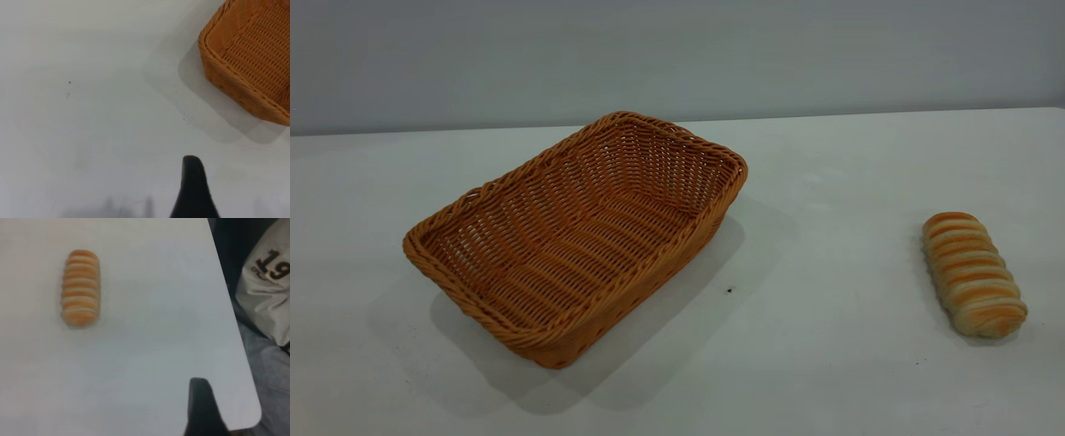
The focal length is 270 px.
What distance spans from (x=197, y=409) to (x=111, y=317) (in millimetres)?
401

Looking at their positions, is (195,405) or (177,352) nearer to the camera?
(195,405)

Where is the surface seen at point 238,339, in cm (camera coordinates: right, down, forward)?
(17.4, 2.0, 50.6)

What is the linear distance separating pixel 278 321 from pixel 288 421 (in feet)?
0.76

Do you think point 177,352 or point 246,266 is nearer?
point 177,352

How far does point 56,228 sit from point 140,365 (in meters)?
0.33

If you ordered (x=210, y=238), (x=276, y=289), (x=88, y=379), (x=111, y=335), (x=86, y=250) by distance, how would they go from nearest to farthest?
(x=88, y=379), (x=111, y=335), (x=86, y=250), (x=210, y=238), (x=276, y=289)

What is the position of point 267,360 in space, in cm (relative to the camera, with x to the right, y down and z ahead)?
(30.3, 7.7, 67.8)

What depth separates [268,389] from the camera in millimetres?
650

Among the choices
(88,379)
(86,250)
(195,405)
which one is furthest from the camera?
(86,250)

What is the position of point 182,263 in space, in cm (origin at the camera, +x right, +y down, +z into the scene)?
(8.2, -13.4, 56.3)

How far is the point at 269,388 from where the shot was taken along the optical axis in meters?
0.65

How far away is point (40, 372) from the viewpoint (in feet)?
1.41

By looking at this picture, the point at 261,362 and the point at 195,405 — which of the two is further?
the point at 261,362

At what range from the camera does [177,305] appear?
518 mm

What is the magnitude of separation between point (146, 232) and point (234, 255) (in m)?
0.29

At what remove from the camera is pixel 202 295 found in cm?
53.7

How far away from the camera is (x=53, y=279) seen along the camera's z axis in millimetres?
505

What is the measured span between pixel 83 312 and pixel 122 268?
14.4 centimetres

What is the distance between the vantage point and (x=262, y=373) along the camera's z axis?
66.4cm

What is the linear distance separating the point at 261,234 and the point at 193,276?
10.69 inches

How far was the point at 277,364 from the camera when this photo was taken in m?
0.68

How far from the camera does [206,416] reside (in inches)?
3.63
